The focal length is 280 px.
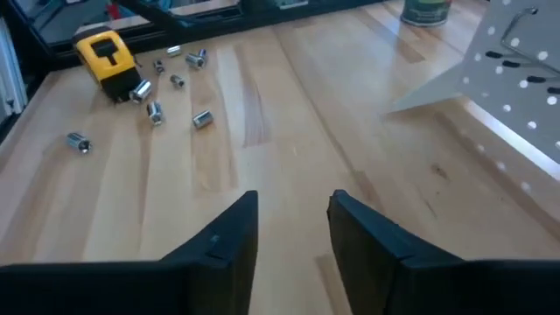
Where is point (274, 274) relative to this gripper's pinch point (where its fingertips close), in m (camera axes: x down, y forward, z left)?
(0.065, 0.092, 0.013)

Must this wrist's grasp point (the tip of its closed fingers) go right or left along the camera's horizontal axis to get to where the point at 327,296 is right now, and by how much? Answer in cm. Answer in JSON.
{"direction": "right", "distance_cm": 2.2}

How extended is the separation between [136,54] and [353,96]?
1.197 ft

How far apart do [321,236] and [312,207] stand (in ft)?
0.087

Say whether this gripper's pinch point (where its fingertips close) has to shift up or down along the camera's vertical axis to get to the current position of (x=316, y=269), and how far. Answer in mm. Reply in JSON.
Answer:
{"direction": "down", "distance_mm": 61}

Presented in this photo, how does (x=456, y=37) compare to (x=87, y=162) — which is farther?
(x=456, y=37)

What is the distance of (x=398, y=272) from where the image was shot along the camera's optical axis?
2.33 inches

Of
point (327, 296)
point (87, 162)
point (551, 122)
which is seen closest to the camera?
point (327, 296)

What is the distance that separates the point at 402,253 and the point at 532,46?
261mm

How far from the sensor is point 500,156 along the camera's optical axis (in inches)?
9.82

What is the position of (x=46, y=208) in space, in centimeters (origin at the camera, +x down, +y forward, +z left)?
(4.9, 26.4, 21.7)

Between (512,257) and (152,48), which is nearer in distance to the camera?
(512,257)

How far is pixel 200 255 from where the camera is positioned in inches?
2.37

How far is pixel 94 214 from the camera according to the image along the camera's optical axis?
25.3cm

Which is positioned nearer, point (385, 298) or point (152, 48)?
point (385, 298)

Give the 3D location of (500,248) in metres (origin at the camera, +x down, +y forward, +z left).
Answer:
(0.064, 0.196, -0.154)

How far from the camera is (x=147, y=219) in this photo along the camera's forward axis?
0.244 meters

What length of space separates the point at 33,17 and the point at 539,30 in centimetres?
62.4

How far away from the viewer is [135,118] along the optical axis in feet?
1.139

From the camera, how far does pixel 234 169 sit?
0.273m

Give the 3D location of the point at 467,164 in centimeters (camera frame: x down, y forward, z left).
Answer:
(0.8, 24.7, -16.5)

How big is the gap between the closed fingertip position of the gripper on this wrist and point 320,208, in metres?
0.129

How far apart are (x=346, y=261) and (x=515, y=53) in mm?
258

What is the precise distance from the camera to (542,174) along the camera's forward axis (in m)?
0.232

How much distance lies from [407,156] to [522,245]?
104 mm

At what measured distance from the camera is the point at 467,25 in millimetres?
413

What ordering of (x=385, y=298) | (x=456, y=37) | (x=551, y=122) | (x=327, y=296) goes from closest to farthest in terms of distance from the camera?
(x=385, y=298) < (x=327, y=296) < (x=551, y=122) < (x=456, y=37)
